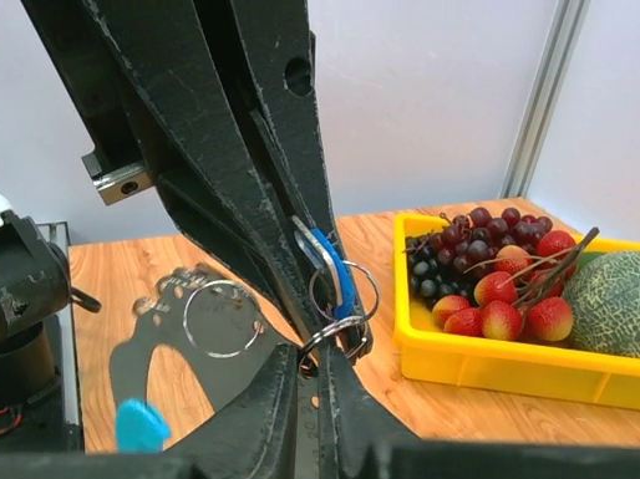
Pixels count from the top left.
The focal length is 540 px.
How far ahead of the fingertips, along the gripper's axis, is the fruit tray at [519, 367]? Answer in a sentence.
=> Counting only the direction the gripper points, the fruit tray at [519, 367] is ahead of the jaw tips by 17.0 centimeters.
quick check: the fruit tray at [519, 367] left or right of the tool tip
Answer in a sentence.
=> With respect to the fingers, the fruit tray at [519, 367] is located on the right.
